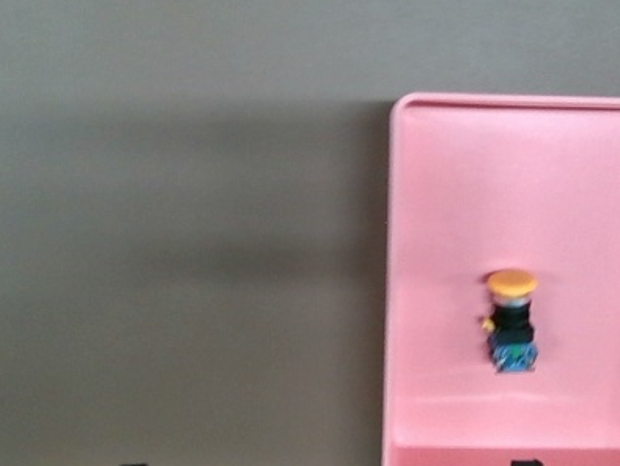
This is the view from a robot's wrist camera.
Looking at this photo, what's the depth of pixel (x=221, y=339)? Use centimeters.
52.9 centimeters

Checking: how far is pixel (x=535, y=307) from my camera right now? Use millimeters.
494 millimeters

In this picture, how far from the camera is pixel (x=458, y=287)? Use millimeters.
496 millimeters

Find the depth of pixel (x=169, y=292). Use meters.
0.522 meters

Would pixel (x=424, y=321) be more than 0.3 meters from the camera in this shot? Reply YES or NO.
YES

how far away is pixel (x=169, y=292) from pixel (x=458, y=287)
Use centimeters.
24.2 centimeters

